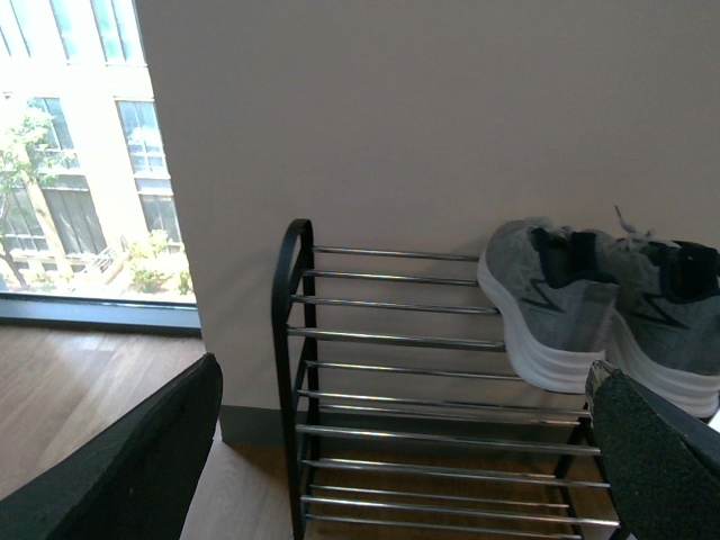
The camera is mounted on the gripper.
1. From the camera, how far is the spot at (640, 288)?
about 35.5 centimetres
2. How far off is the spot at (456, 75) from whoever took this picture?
about 47.6 centimetres
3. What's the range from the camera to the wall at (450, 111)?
about 49.6 centimetres
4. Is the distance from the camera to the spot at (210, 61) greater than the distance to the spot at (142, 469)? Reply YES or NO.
YES
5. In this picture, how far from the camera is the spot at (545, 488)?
about 78.3 centimetres
